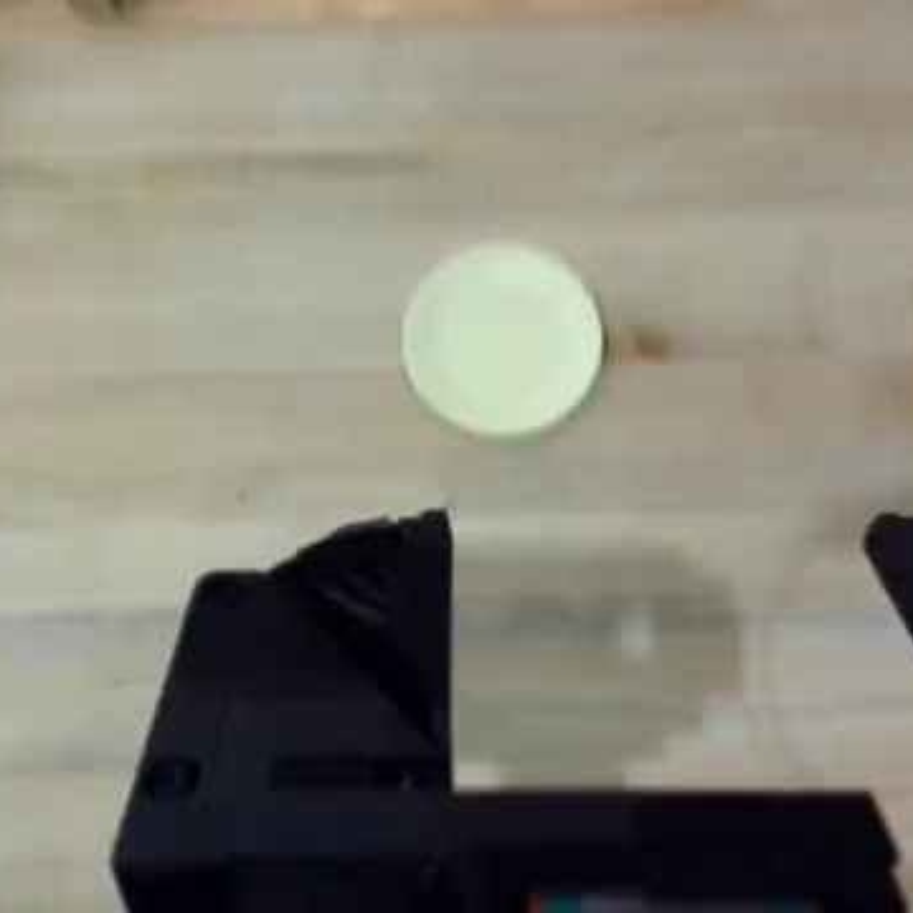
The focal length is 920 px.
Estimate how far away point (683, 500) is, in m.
0.529
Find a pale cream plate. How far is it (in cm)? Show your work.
Location: (500, 341)
Opposite edges: (431, 268), (575, 411)
Apparent size = sqrt((575 - 431)^2 + (411 - 268)^2) = 203 px
Actual size ≈ 12.1 cm
Distance = focal length * actual size / apparent size = 920 * 12.1 / 203 = 54.8 cm
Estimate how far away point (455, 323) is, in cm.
54.4
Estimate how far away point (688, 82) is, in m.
0.566
